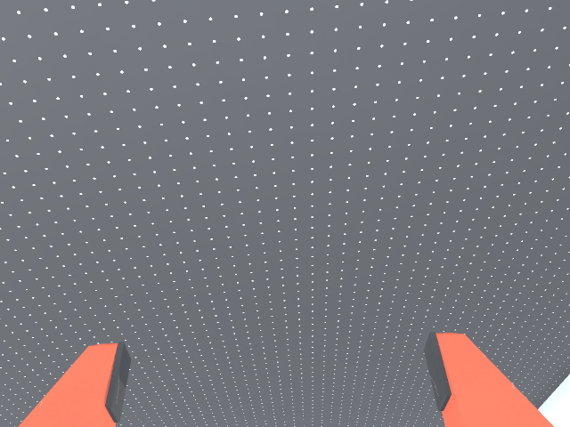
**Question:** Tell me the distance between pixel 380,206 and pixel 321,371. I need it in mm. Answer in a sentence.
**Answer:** The segment joining pixel 380,206 and pixel 321,371 has a length of 363 mm.

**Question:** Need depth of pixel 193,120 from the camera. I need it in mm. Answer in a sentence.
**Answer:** From the viewpoint of this photo, pixel 193,120 is 400 mm away.

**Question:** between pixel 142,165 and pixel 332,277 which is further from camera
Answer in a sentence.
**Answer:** In this photo, of pixel 142,165 and pixel 332,277, the more distant one is pixel 332,277.

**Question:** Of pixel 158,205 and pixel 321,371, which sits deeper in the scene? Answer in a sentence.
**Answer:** Comparing how far pixel 158,205 and pixel 321,371 are from the camera, the farther is pixel 321,371.

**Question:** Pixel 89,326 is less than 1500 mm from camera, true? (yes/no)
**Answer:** yes

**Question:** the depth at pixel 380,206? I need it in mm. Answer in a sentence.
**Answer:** The distance between the lens and pixel 380,206 is 502 mm.

